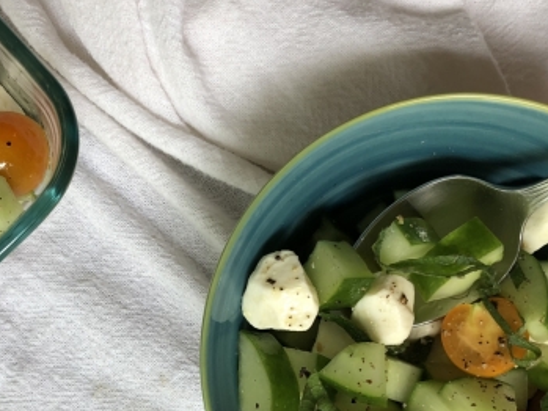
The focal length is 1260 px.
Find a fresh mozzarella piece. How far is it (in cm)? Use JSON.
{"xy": [280, 294], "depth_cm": 32.4}
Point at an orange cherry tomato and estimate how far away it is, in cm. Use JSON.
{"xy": [481, 339], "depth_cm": 33.6}
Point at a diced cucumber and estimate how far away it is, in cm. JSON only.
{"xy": [266, 381], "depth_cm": 33.1}
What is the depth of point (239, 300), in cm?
33.5
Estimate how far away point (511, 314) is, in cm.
34.0
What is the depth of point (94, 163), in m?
0.383
